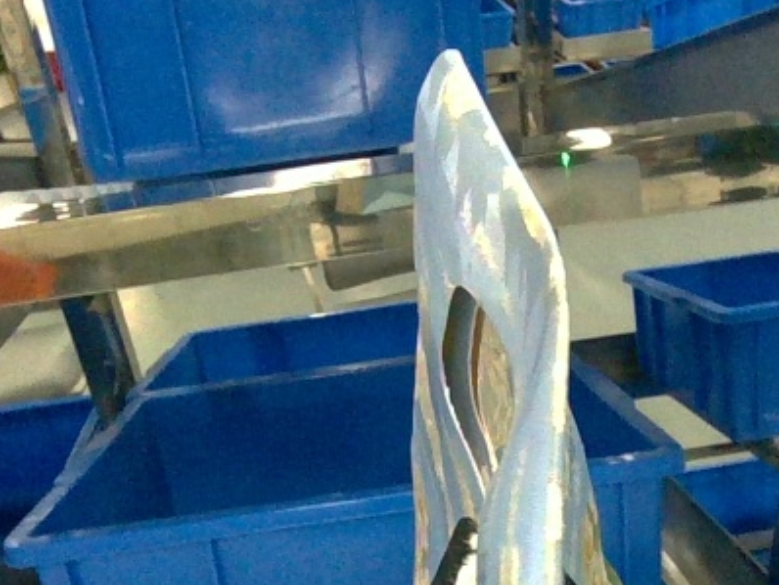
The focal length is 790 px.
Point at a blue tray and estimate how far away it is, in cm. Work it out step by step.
Location: (288, 42)
Edge pixels: (64, 67), (477, 16)
Size in pixels = √((477 − 64)² + (67 − 16)²) = 416 px
True size ≈ 31.9 cm
Depth = focal length × true size / size in pixels = 790 × 31.9 / 416 = 60.6 cm
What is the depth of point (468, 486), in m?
0.126
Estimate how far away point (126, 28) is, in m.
0.589
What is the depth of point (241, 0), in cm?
59.0
